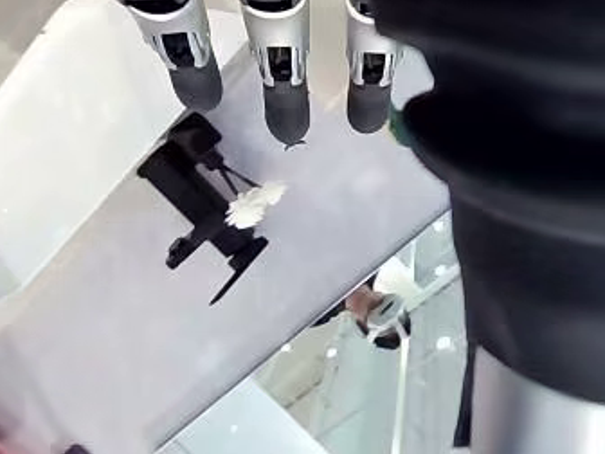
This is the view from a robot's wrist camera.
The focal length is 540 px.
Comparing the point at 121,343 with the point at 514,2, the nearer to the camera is the point at 514,2.
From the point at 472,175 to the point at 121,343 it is 82.7 centimeters.
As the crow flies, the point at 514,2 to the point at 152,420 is 89.1 centimeters.
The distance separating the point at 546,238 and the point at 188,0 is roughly 9.1 centimeters.
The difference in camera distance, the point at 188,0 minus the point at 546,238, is 5.5 centimeters.
